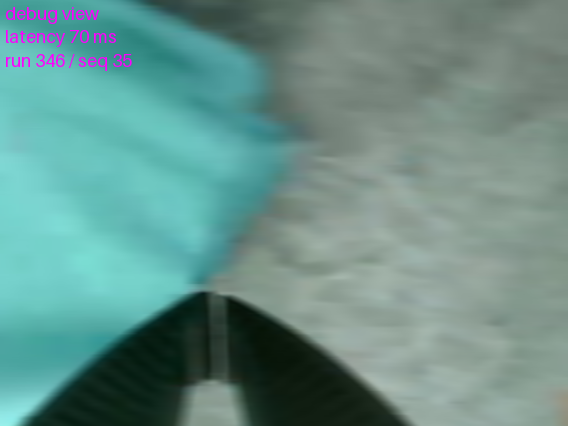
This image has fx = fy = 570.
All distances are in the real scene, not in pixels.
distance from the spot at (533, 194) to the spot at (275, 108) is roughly 0.054 m
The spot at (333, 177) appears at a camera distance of 0.112 m.
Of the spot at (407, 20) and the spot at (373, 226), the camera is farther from the spot at (373, 226).
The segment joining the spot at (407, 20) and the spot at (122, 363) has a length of 0.079 m.
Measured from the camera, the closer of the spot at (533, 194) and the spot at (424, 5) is the spot at (424, 5).
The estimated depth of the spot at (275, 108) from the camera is 0.105 m.
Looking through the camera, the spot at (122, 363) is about 0.106 m away.
